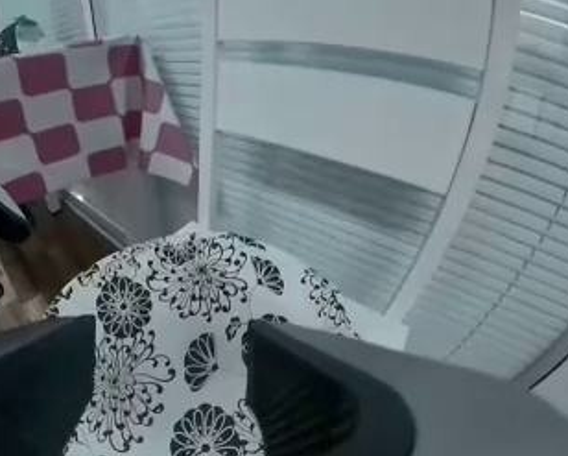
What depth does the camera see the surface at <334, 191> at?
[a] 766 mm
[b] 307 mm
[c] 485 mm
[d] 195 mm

c

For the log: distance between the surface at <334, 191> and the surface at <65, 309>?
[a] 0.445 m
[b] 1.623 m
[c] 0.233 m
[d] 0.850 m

a

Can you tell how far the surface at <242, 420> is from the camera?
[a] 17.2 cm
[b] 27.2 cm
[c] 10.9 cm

b

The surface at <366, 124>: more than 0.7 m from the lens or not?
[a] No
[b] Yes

a

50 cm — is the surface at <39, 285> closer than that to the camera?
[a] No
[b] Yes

a

